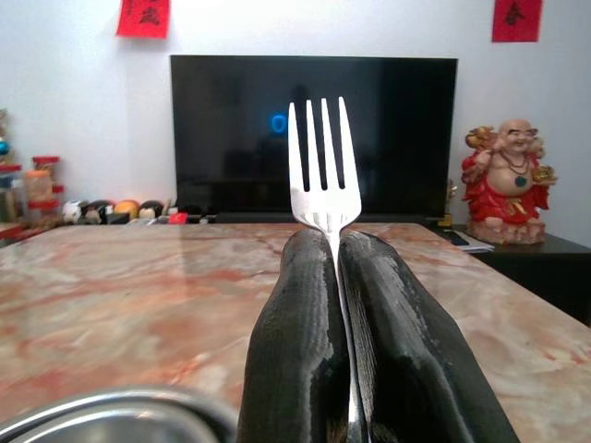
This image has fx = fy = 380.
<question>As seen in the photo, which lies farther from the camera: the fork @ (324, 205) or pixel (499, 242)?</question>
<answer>pixel (499, 242)</answer>
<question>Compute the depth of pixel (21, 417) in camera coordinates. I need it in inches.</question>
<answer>Looks like 8.0 in.</answer>
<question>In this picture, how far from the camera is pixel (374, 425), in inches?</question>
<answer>Maybe 2.6 in.</answer>
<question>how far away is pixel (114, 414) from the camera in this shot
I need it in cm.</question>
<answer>Somewhere near 20.7 cm.</answer>
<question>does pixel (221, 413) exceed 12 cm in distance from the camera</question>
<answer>yes</answer>
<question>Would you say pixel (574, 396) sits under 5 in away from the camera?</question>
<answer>no</answer>
